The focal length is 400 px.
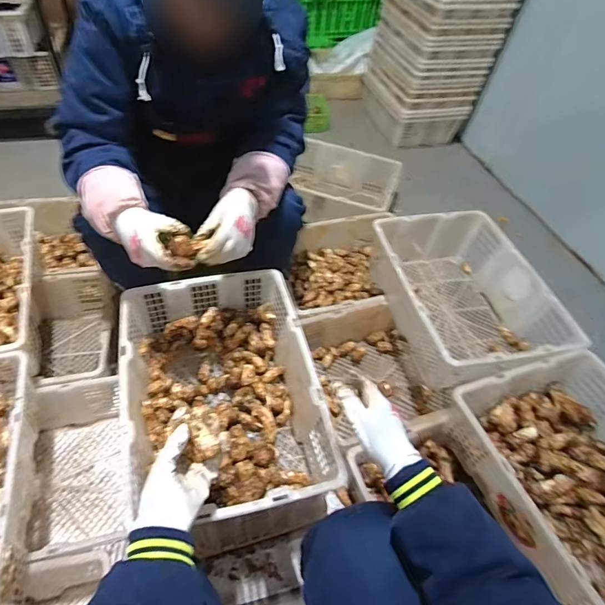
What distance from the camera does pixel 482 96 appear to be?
2.13m

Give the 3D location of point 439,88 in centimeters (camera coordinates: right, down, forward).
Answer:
(62.1, -100.0, 192.9)

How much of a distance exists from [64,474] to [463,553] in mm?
932

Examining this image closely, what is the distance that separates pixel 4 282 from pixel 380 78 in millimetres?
1960

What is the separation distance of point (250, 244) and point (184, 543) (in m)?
0.49

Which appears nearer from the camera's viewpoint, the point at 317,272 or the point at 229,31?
the point at 229,31

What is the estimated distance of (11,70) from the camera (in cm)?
164.9

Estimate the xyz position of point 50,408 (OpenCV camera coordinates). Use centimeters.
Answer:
(-60.0, 25.2, 87.9)

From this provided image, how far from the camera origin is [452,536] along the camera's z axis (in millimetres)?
449

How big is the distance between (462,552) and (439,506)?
46mm

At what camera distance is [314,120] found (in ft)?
7.92

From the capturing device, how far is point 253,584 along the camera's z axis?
33.84 inches

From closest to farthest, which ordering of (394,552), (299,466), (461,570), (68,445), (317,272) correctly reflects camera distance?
(461,570)
(394,552)
(299,466)
(68,445)
(317,272)

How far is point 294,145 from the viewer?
0.88 m

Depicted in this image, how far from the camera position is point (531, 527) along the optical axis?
0.75 metres

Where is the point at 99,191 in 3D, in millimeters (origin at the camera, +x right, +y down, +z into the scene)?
(-394, -214, 725)

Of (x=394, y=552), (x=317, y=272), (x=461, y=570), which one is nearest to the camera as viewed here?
(x=461, y=570)

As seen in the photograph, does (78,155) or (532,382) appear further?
(532,382)

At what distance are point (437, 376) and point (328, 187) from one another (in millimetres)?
1060

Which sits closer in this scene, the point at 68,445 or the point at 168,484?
the point at 168,484

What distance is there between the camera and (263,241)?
36.29 inches

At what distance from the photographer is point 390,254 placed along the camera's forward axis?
3.486 ft

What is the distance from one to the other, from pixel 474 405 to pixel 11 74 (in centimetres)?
225.5
